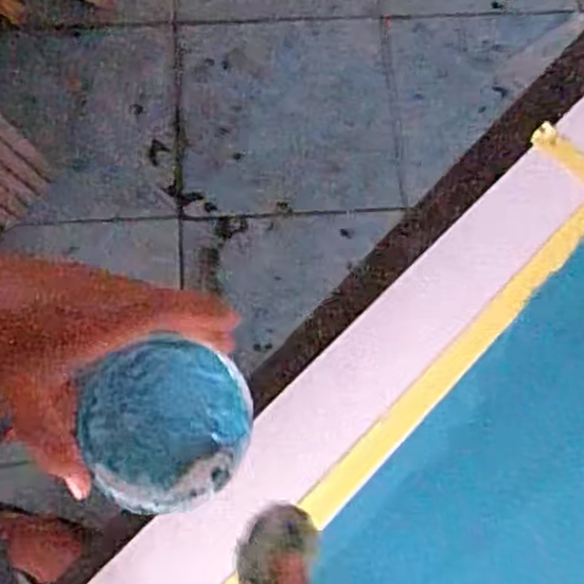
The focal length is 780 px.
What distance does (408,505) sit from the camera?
573mm

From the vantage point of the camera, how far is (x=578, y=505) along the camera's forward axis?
23.33 inches

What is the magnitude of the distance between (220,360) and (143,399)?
0.045 meters

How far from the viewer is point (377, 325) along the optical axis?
0.584 metres

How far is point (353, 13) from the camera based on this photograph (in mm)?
1478

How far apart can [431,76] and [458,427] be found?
103.3 centimetres

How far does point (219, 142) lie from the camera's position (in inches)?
55.54

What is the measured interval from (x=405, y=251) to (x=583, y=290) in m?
0.136

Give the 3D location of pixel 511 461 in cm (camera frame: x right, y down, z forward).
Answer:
(16.1, 12.2, 59.3)

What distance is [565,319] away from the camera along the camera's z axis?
0.599m

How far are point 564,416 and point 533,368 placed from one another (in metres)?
0.041

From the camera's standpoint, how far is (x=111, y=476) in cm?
41.0

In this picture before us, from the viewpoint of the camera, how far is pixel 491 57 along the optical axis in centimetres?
146.1

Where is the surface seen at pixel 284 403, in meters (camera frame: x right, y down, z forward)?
(-0.006, 0.078, 0.567)

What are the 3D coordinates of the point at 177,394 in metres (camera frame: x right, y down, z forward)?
(-0.061, 0.053, 0.419)

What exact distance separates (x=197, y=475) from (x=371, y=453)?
174 mm

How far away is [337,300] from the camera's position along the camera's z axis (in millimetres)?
592

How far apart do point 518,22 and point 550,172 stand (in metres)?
0.979
